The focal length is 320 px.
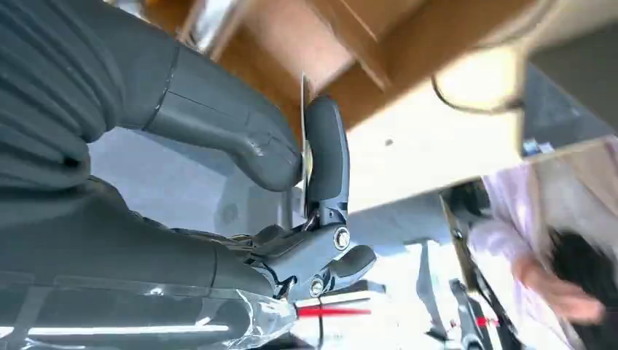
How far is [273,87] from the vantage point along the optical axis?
0.33 meters

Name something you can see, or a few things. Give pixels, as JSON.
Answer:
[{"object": "thin white card", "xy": [304, 120]}]
